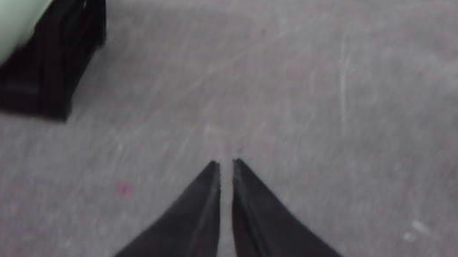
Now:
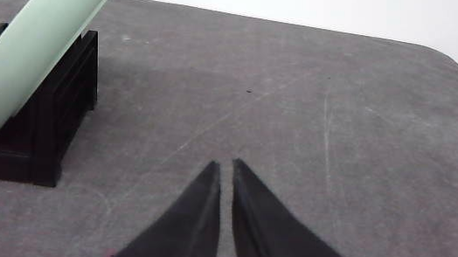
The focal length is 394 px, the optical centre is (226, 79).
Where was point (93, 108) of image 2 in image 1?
[102, 44]
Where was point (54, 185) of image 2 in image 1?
[64, 120]
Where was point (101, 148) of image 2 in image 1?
[111, 85]
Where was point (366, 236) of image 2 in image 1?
[381, 177]
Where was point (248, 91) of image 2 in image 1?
[262, 31]
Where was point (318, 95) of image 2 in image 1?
[336, 37]
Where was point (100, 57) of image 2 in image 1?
out of view
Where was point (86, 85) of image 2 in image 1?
[94, 20]
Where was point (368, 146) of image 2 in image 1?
[386, 89]
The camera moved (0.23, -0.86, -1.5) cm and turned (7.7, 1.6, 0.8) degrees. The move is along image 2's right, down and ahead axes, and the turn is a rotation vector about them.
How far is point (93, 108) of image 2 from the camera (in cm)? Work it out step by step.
Match in image 1: (102, 44)
Lens distortion: small
Corrected for the turn = (102, 44) rotated by (-7.7, -1.6, -0.8) degrees = (90, 99)
Disparity in y = 99 − 108 = -9 px, too small to triangulate
Depth ≈ 38.3 cm
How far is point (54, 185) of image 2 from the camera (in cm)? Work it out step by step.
Match in image 1: (64, 120)
Lens distortion: small
Corrected for the turn = (64, 120) rotated by (-7.7, -1.6, -0.8) degrees = (48, 178)
Disparity in y = 178 − 185 = -7 px, too small to triangulate
Depth ≈ 29.1 cm
